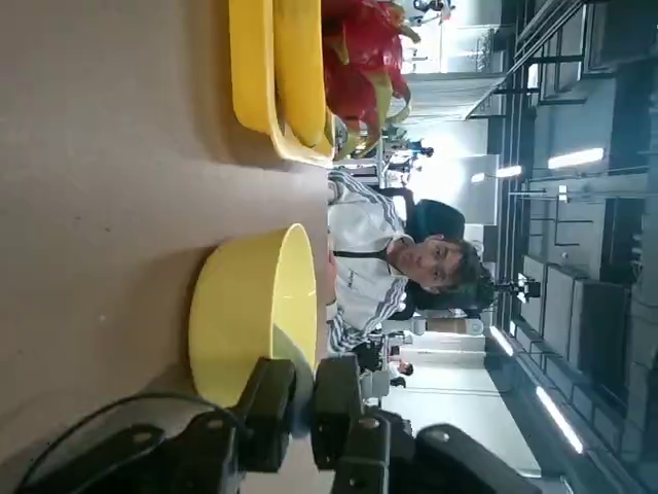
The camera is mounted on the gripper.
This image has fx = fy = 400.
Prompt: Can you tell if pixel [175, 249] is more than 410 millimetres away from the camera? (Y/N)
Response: N.

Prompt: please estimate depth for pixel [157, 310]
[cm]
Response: 17.2

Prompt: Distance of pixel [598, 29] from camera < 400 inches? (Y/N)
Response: Y.

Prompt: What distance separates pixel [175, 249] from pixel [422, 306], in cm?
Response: 143.4

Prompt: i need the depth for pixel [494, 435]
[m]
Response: 5.515

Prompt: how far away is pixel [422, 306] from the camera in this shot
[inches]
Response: 60.6

